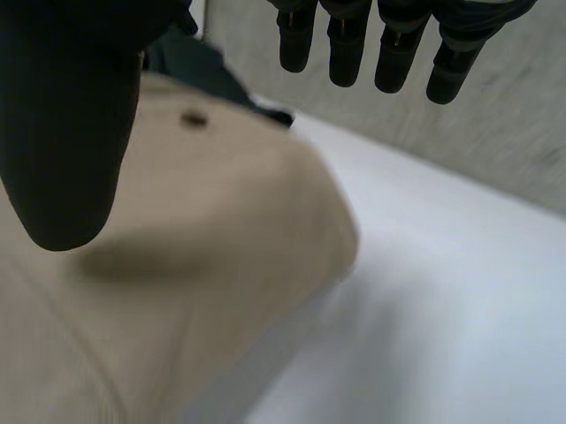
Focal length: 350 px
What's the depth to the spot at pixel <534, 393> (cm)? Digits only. 20.2
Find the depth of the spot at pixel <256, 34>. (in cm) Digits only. 77.2
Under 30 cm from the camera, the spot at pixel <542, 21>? No
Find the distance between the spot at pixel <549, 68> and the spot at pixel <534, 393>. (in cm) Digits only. 44.1
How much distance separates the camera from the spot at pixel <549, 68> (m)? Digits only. 0.457
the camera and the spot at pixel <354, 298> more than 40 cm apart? No
